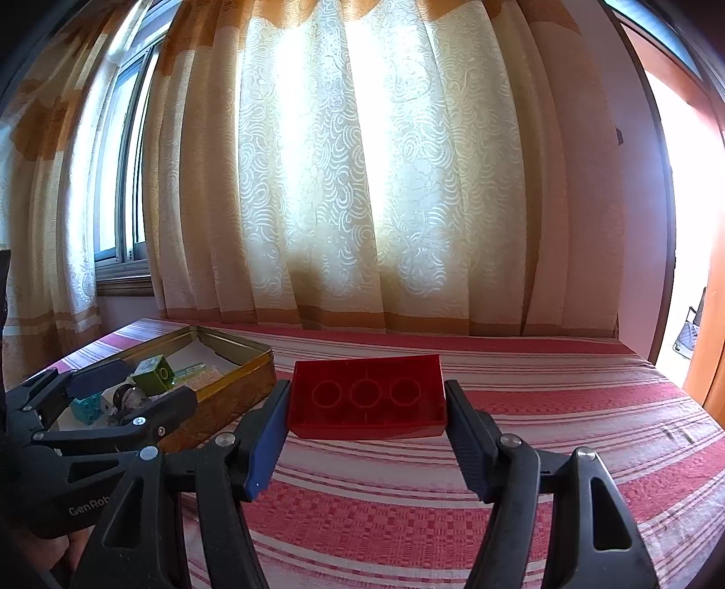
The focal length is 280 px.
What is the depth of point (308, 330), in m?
0.519
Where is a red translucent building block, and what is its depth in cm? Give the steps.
Pixel: (366, 398)
Edges: (364, 358), (368, 440)
Size in the image = sqrt((368 - 364)^2 + (440 - 358)^2) = 82 px
Real size ≈ 3.3 cm
Depth = focal length * real size / size in the image = 280 * 3.3 / 82 = 11.3 cm
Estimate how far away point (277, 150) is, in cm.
44.2
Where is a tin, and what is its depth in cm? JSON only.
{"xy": [245, 394], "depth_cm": 27.0}
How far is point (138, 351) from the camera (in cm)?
30.1
